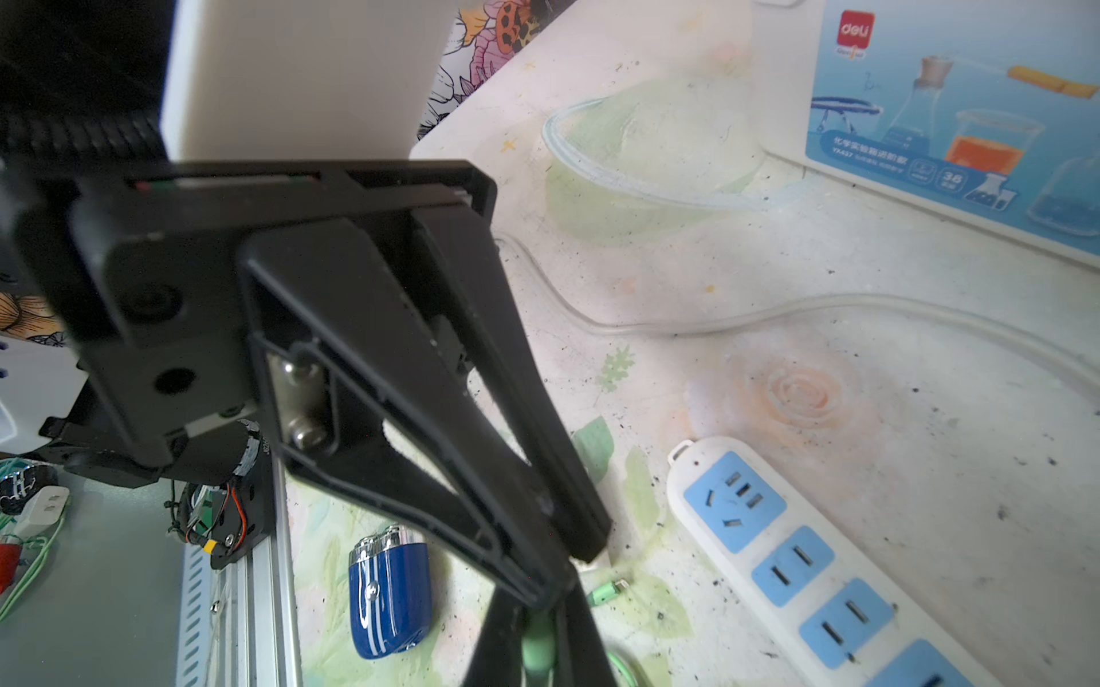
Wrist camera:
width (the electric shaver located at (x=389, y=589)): 5.3 centimetres
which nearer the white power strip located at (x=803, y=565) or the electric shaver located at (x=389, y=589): The white power strip
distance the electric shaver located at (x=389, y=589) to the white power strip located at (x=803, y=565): 23.2 centimetres
